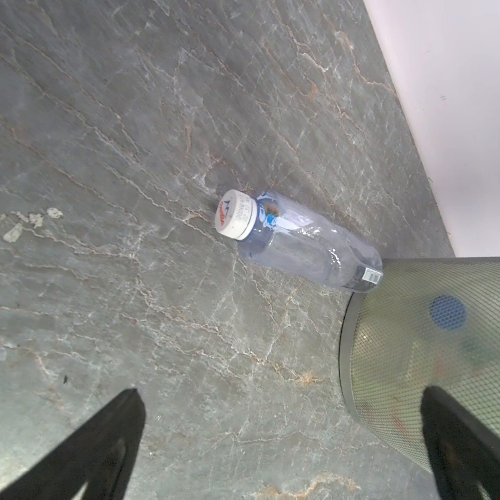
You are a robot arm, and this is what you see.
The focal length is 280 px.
how far forward along the gripper's pointing direction is the bin @ (477,346) relative to the finger tips
11.1 cm

So is the bin @ (477,346) left of the fingers, or right of them?
right

